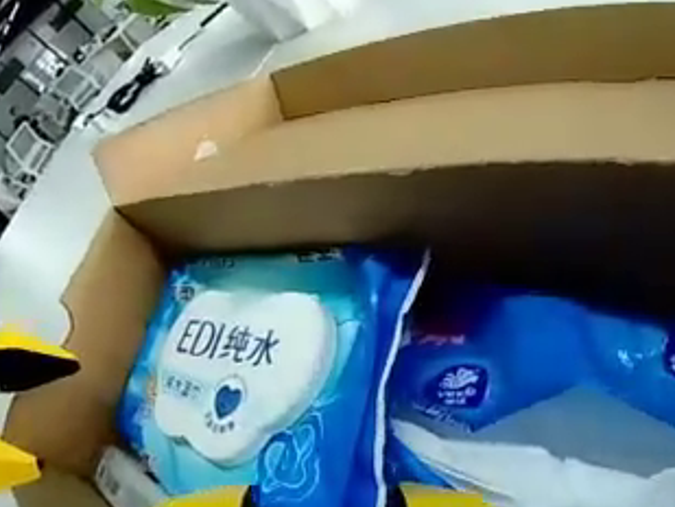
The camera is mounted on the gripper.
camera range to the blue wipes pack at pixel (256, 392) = 6 in.
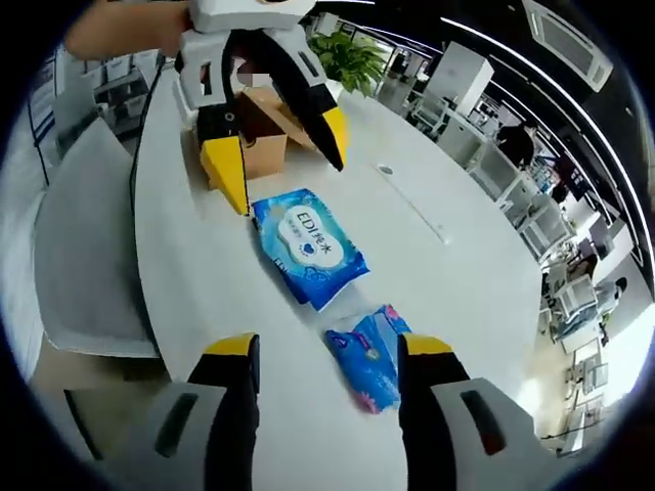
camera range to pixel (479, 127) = 146 in.
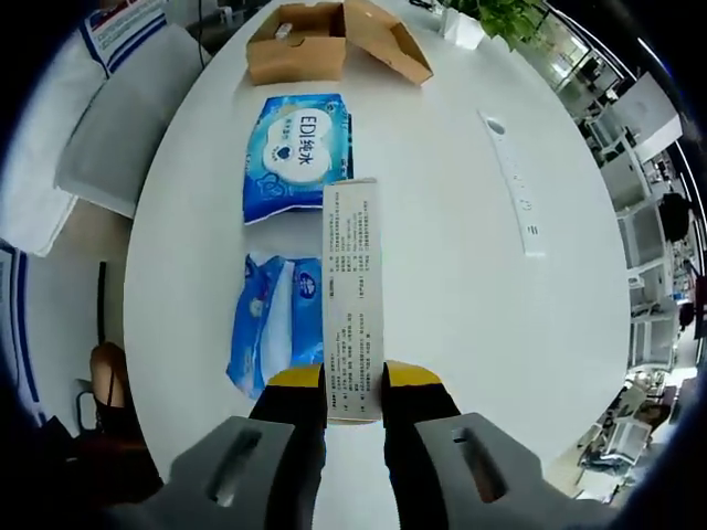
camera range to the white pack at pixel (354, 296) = 4 in.
